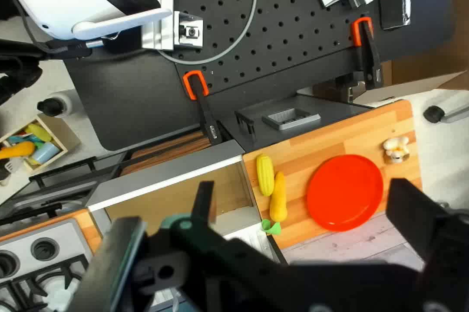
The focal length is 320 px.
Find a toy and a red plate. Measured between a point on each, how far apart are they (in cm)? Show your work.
Toy: pixel (394, 145), depth ≈ 70.2 cm
Red plate: pixel (344, 190), depth ≈ 72.5 cm
Difference in the image plane ≈ 14.4 cm
Depth difference = 72.5 - 70.2 = 2.3 cm
Total distance = sqrt(difference in the image plane^2 + depth difference^2) = sqrt(14.4^2 + 2.3^2) = 14.6 cm
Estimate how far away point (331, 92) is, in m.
1.029
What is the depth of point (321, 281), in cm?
8.5
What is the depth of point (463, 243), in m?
0.096
